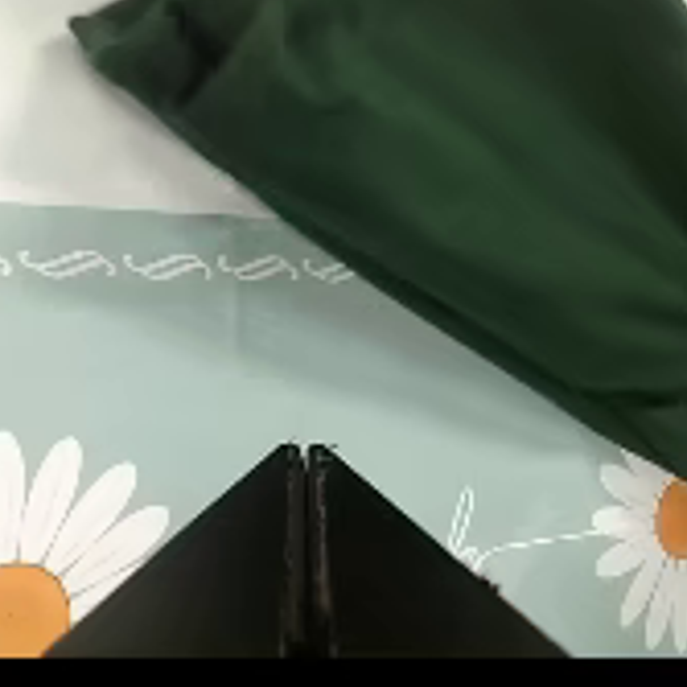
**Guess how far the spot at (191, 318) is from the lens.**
roughly 0.342 m

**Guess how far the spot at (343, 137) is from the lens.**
roughly 0.362 m

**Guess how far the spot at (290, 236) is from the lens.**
roughly 0.362 m

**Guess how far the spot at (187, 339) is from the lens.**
roughly 0.341 m

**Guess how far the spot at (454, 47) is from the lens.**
roughly 0.393 m

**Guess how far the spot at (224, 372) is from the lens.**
roughly 0.348 m

